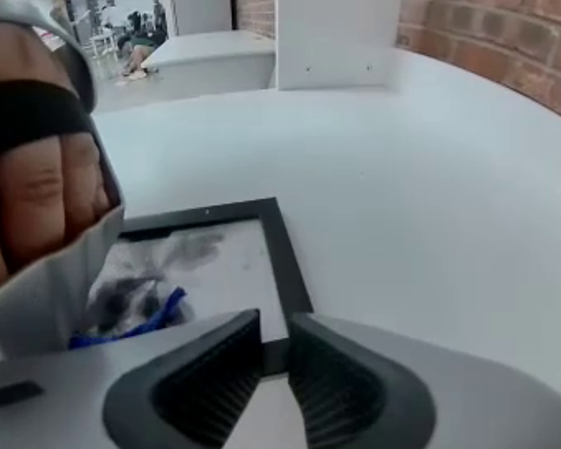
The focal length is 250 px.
**What's the distance from my viewpoint to the spot at x=247, y=14 in millimeters? Roughly is fine. Answer in JSON.**
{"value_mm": 1408}

**How far from the camera would you say the spot at x=350, y=304 is in millimeters? Roughly is fine. Answer in JSON.**
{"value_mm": 141}

**Who's farther from the camera here, the spot at x=465, y=260 or the spot at x=447, y=313? Answer in JSON.**
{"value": "spot at x=465, y=260"}

**The spot at x=111, y=161: more than 400 mm from the lens or not? Answer in JSON.**
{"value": false}

**What depth would a depth sensor at the camera report for the spot at x=445, y=158 in millimeters? Roughly is fine. Answer in JSON.**
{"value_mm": 247}

**Estimate the camera's range to the spot at x=503, y=156. [millimeters] Roughly is fine. Answer in JSON.**
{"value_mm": 249}

**What distance is there between the spot at x=447, y=313 and the spot at x=111, y=161 in millimeters? Roughly is fine. Answer in JSON.**
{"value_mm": 331}

